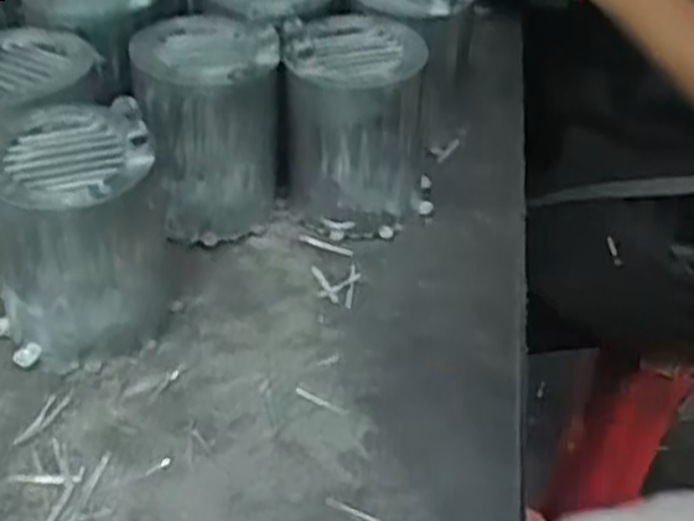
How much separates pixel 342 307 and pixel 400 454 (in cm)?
11.2

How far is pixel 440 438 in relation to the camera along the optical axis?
48.2 centimetres

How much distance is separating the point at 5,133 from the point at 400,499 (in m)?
0.272

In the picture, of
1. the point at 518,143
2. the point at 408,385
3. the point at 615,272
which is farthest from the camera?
the point at 615,272

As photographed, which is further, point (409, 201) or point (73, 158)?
point (409, 201)

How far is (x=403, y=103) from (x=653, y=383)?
56.8 cm

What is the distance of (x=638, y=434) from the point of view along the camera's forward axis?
3.487ft

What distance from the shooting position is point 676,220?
789 mm

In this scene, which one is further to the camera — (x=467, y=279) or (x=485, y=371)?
(x=467, y=279)

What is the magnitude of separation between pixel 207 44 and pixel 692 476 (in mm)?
819

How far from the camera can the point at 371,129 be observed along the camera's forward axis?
0.549m

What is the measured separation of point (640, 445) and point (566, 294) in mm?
352

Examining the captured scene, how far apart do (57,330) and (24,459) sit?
0.229ft

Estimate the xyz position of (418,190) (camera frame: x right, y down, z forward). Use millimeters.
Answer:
(48, -47, 622)

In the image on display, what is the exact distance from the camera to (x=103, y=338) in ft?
1.651

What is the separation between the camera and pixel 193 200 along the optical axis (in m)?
0.570

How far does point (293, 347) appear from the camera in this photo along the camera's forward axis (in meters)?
0.522

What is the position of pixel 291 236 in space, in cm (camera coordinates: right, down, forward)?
(-3.6, -1.6, 60.6)

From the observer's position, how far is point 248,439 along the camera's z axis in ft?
1.541

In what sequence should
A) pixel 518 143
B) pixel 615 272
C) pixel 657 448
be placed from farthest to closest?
pixel 657 448
pixel 615 272
pixel 518 143

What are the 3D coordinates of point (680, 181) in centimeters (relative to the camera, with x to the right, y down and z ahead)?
(28.8, -6.8, 78.7)

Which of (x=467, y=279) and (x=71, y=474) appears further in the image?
(x=467, y=279)

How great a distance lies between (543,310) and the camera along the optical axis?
2.743ft
